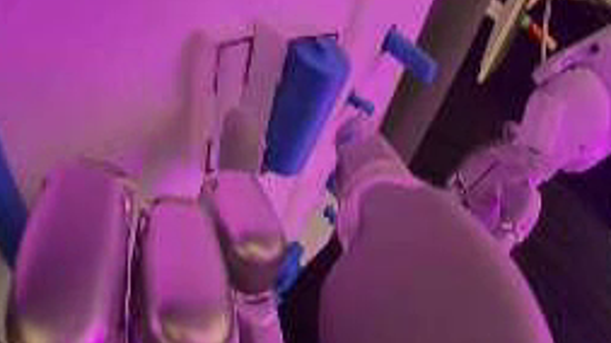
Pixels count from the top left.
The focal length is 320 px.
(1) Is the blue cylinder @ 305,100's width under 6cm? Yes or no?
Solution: yes
